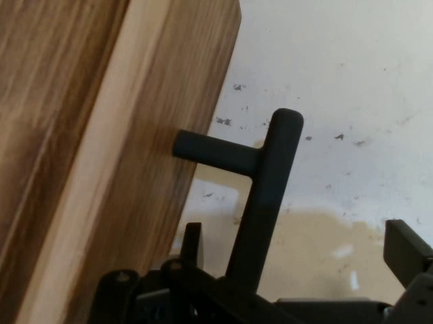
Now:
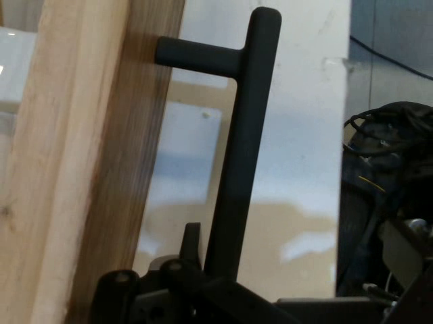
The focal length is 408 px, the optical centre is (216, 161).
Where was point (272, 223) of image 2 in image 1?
out of view
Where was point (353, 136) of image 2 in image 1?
out of view
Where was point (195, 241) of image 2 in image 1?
on the gripper
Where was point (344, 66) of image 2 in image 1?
out of view
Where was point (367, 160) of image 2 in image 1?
out of view
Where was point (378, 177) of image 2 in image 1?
out of view
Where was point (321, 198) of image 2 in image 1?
out of view
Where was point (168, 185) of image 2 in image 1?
out of view
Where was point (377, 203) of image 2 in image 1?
out of view
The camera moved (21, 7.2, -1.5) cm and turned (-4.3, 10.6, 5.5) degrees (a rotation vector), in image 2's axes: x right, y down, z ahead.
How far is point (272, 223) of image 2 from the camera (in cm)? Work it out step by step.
Match in image 1: out of view, so can't triangulate
Estimated depth ≈ 24.4 cm
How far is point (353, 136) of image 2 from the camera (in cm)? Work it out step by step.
Match in image 1: out of view, so can't triangulate
Estimated depth ≈ 68.4 cm
